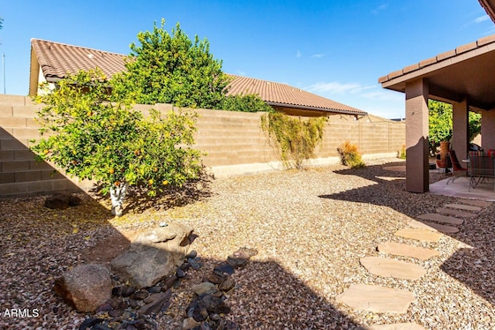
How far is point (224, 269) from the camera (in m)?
3.023
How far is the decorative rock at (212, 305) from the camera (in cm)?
239.8
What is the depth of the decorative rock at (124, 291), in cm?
261.9
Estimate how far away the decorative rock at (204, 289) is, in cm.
266.0
